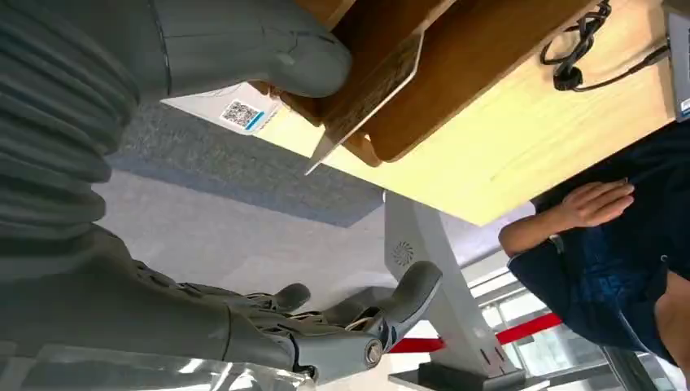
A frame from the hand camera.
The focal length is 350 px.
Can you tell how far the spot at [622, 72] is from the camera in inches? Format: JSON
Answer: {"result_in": 14.3}
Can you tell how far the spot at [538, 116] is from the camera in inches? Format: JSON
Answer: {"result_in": 15.4}
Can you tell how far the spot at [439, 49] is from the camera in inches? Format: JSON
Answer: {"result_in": 6.3}
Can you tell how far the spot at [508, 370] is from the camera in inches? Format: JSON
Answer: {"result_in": 42.3}
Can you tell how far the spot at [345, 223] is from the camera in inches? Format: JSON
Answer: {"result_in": 84.5}
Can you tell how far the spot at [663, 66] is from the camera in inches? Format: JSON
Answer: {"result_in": 14.6}
